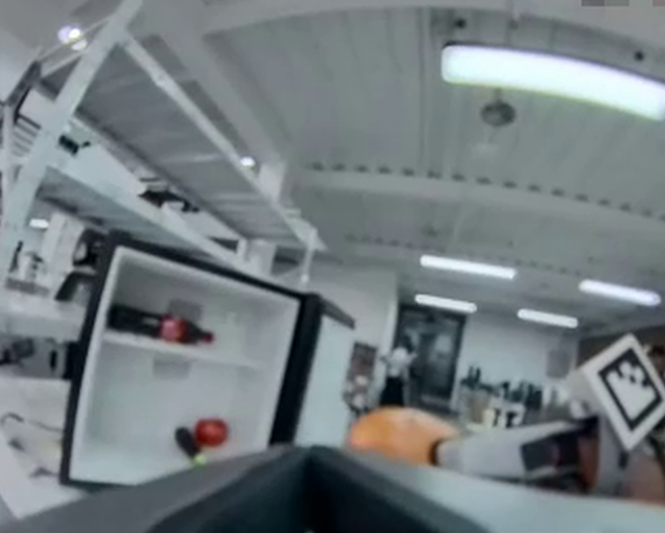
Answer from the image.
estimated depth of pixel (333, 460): 0.10m.
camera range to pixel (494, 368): 5.48m.
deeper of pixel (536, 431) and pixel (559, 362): Pixel (559, 362).
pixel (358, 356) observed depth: 5.36m.
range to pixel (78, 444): 0.38m.
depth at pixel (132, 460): 0.49m.
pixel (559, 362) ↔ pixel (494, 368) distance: 1.32m.
